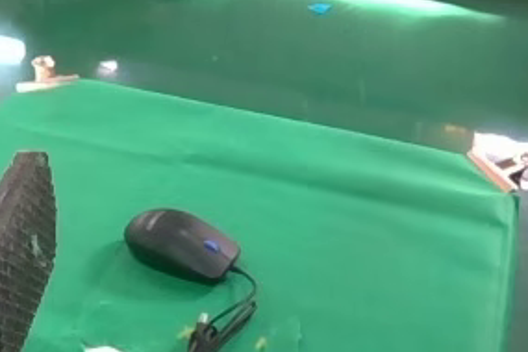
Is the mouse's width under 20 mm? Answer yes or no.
no
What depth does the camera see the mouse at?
718 mm
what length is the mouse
104 mm
